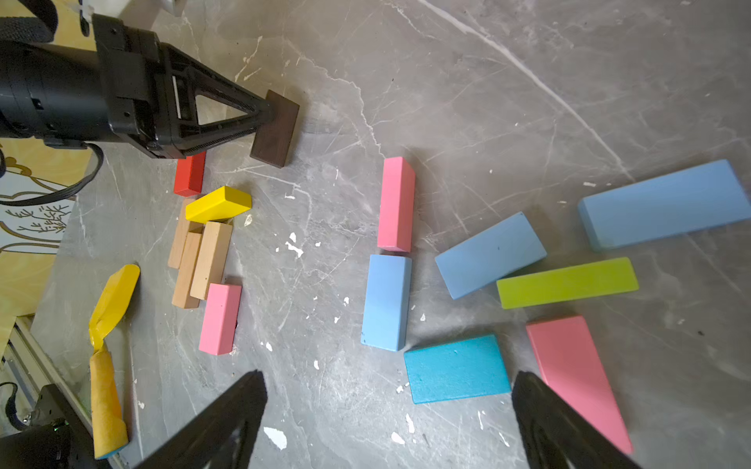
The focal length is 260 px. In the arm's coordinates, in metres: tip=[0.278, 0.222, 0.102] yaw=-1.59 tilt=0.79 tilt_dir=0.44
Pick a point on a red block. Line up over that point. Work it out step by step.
Red block: at (189, 173)
Going straight down, the gripper lands at: (436, 351)
Gap right in the picture: about -0.287 m
Gap up in the picture: about 0.165 m
Picture right, in the arm's axes = (cos(yaw), sin(yaw)) = (cos(-1.59), sin(-1.59)) = (-0.019, -1.000)
Picture up, in the arm's axes = (-sin(yaw), cos(yaw)) = (1.000, -0.019)
Move = gap right * picture right + gap up * picture up = -0.287 * (-0.019, -1.000) + 0.165 * (1.000, -0.019) = (0.170, 0.284) m
Goal = tip + move = (0.278, 0.222) + (0.170, 0.284) = (0.448, 0.506) m
Distance to move = sqrt(0.170^2 + 0.284^2) = 0.331 m
Already lined up (within 0.02 m)? 0.331 >= 0.02, so no
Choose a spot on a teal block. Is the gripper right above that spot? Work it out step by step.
Teal block: at (457, 369)
Going straight down, the gripper lands at: (436, 351)
Gap right in the picture: about 0.012 m
Gap up in the picture: about -0.009 m
Picture right, in the arm's axes = (cos(yaw), sin(yaw)) = (cos(-1.59), sin(-1.59)) = (-0.019, -1.000)
Picture up, in the arm's axes = (-sin(yaw), cos(yaw)) = (1.000, -0.019)
Move = gap right * picture right + gap up * picture up = 0.012 * (-0.019, -1.000) + (-0.009) * (1.000, -0.019) = (-0.009, -0.012) m
Goal = tip + move = (0.278, 0.222) + (-0.009, -0.012) = (0.269, 0.210) m
Distance to move = sqrt((-0.009)^2 + (-0.012)^2) = 0.015 m
Lined up (within 0.02 m)? 0.015 < 0.02, so yes
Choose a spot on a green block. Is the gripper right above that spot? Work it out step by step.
Green block: at (566, 283)
Going straight down, the gripper lands at: (436, 351)
Gap right in the picture: about 0.070 m
Gap up in the picture: about 0.037 m
Picture right, in the arm's axes = (cos(yaw), sin(yaw)) = (cos(-1.59), sin(-1.59)) = (-0.019, -1.000)
Picture up, in the arm's axes = (-sin(yaw), cos(yaw)) = (1.000, -0.019)
Move = gap right * picture right + gap up * picture up = 0.070 * (-0.019, -1.000) + 0.037 * (1.000, -0.019) = (0.036, -0.071) m
Goal = tip + move = (0.278, 0.222) + (0.036, -0.071) = (0.314, 0.151) m
Distance to move = sqrt(0.036^2 + (-0.071)^2) = 0.080 m
Lined up (within 0.02 m)? 0.080 >= 0.02, so no
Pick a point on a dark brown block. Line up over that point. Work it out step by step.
Dark brown block: at (275, 129)
Going straight down, the gripper lands at: (436, 351)
Gap right in the picture: about -0.148 m
Gap up in the picture: about 0.180 m
Picture right, in the arm's axes = (cos(yaw), sin(yaw)) = (cos(-1.59), sin(-1.59)) = (-0.019, -1.000)
Picture up, in the arm's axes = (-sin(yaw), cos(yaw)) = (1.000, -0.019)
Move = gap right * picture right + gap up * picture up = -0.148 * (-0.019, -1.000) + 0.180 * (1.000, -0.019) = (0.183, 0.145) m
Goal = tip + move = (0.278, 0.222) + (0.183, 0.145) = (0.461, 0.367) m
Distance to move = sqrt(0.183^2 + 0.145^2) = 0.233 m
Already lined up (within 0.02 m)? 0.233 >= 0.02, so no
